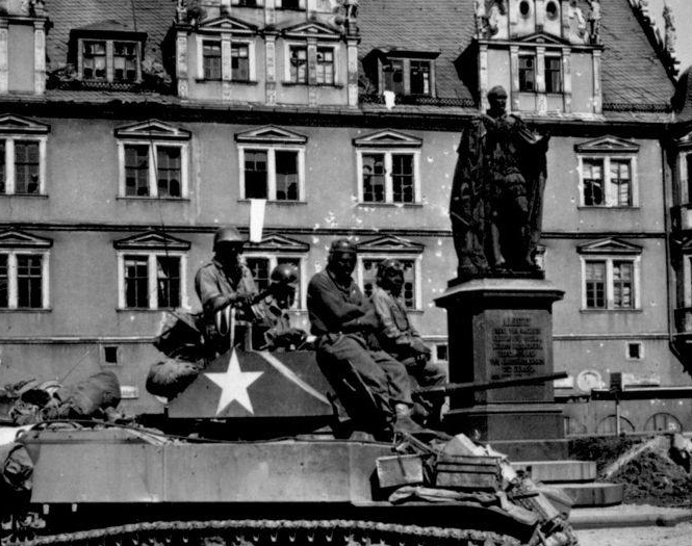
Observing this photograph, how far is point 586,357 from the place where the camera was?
39.8 m

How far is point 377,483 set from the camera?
9124 mm

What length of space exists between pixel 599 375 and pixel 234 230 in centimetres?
3013

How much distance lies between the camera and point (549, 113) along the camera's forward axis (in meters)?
40.0

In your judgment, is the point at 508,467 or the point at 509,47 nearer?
the point at 508,467

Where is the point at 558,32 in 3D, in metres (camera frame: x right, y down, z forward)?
(6.93, -7.85, 40.46)

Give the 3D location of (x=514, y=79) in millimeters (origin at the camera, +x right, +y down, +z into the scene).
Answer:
(5405, -6206, 39720)

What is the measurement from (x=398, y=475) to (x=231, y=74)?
29526mm

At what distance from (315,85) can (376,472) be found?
29.7 metres

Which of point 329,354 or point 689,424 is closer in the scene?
point 329,354

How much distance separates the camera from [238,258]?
1129 centimetres

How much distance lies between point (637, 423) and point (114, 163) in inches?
725

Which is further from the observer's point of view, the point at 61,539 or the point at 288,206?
the point at 288,206

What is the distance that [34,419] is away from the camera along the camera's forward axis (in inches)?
697

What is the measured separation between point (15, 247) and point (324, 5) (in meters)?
11.9

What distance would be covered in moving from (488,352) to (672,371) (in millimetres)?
25932

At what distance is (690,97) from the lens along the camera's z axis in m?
41.3

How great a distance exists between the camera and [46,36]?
122 ft

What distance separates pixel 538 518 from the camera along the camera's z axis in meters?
9.04

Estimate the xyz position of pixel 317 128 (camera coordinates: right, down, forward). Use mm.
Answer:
(-866, -4455, 38070)

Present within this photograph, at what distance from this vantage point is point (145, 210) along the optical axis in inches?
1455
